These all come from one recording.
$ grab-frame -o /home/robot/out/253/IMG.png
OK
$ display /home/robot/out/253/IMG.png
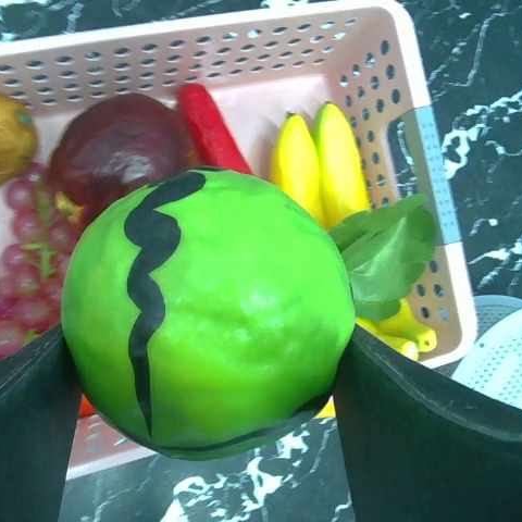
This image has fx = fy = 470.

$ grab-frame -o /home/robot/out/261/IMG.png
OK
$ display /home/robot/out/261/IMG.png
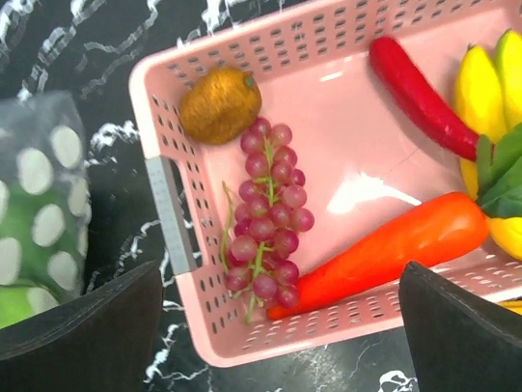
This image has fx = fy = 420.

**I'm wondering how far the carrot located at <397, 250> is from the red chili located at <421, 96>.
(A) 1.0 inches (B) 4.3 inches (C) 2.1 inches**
(B)

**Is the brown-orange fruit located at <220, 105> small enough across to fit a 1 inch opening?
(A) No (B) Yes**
(A)

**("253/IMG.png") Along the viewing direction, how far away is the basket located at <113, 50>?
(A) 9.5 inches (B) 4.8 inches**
(A)

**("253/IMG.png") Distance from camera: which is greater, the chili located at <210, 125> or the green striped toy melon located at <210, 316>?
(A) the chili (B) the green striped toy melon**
(A)

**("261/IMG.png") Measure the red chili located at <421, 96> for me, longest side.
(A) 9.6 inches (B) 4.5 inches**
(B)

